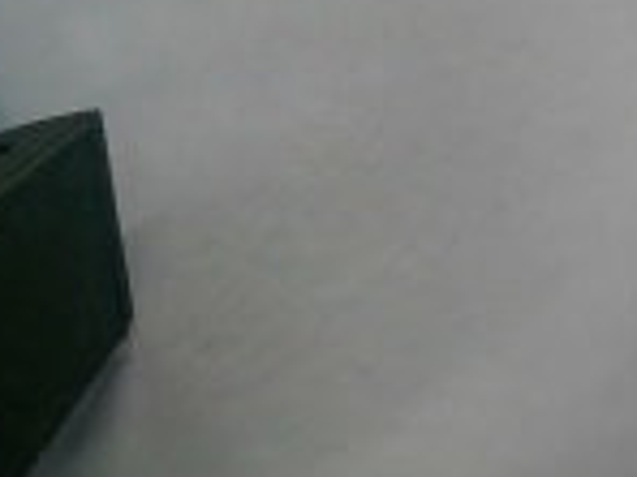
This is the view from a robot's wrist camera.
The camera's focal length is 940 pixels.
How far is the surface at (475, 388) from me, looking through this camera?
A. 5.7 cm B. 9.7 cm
B
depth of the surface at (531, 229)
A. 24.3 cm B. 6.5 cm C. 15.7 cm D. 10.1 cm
D
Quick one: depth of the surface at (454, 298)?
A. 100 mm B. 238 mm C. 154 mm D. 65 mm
A
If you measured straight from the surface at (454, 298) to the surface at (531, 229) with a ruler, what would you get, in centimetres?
1.2 cm
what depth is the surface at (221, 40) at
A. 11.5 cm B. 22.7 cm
A
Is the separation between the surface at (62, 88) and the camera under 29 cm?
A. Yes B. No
A
